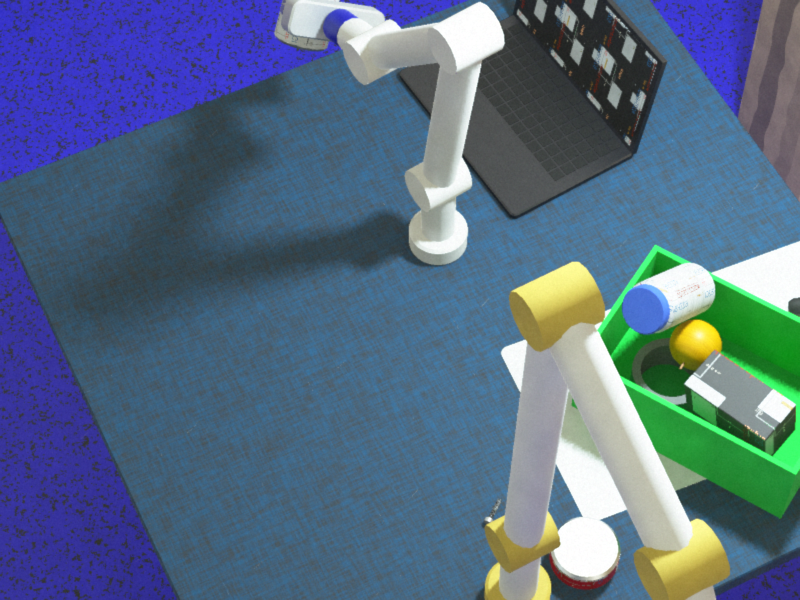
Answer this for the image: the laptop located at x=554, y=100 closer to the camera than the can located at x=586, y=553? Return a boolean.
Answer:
false
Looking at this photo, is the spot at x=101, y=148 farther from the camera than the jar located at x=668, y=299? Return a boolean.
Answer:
true
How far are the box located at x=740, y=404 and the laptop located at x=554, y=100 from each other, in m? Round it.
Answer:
The Euclidean distance from the box located at x=740, y=404 to the laptop located at x=554, y=100 measures 0.6 m.
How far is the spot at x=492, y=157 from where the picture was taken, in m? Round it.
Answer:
The spot at x=492, y=157 has a depth from the camera of 2.7 m.
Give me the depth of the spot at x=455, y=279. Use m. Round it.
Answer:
Looking through the camera, the spot at x=455, y=279 is about 2.6 m away.
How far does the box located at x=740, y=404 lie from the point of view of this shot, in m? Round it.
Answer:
The box located at x=740, y=404 is at a depth of 2.3 m.
